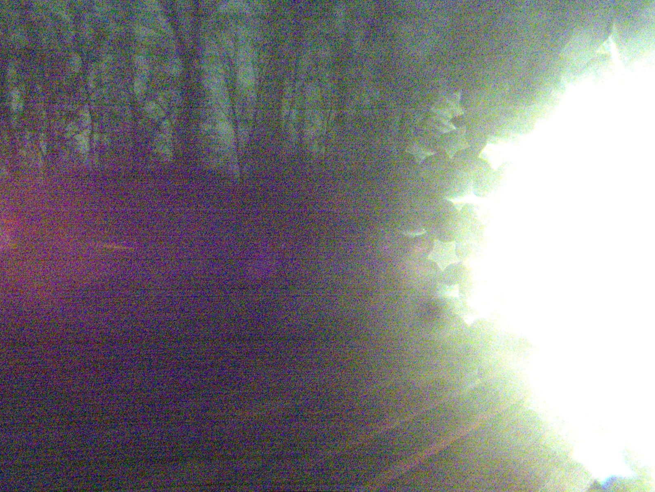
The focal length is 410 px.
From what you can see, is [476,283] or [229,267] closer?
[229,267]

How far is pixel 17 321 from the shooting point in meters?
5.62

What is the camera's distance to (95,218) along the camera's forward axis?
6.33 meters

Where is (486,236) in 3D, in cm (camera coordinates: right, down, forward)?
(526, -31, 1364)

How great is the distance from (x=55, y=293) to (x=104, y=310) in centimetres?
79

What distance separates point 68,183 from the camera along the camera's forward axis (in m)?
6.72

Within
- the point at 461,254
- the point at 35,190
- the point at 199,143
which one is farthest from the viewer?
the point at 461,254

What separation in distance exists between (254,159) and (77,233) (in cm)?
334

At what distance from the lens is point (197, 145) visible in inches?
274

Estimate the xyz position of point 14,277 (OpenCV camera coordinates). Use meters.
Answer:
(-4.90, 0.48, 6.20)

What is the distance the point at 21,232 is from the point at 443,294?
8941 millimetres

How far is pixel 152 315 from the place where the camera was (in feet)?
31.7

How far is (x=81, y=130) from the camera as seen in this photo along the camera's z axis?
593 cm

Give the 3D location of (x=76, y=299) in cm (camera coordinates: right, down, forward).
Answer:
(-318, 66, 505)

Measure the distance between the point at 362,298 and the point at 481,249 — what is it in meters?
4.89

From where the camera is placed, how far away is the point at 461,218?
12.3 m

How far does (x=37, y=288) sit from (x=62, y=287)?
332 mm

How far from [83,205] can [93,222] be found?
103 centimetres

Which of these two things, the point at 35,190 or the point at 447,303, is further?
the point at 447,303

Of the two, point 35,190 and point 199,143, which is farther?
point 199,143

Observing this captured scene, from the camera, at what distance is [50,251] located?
6.10m

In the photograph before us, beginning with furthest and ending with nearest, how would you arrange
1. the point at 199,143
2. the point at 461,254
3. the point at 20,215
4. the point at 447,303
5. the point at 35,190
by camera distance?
1. the point at 461,254
2. the point at 447,303
3. the point at 20,215
4. the point at 199,143
5. the point at 35,190

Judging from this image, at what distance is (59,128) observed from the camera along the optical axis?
18.6ft
